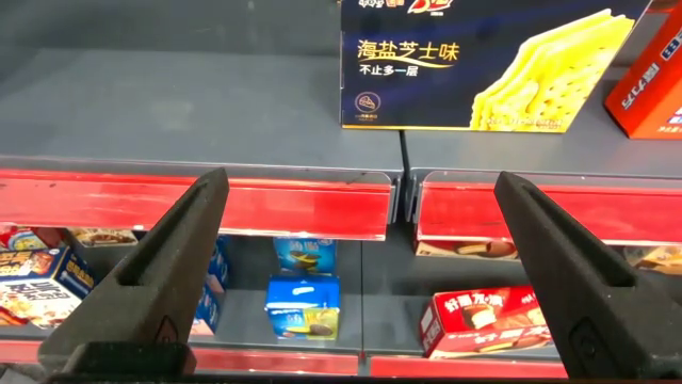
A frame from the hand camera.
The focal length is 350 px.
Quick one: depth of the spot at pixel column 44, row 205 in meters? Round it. 0.24 m
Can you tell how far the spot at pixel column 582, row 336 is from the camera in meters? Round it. 0.08 m
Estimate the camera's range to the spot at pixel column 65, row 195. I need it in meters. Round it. 0.23 m
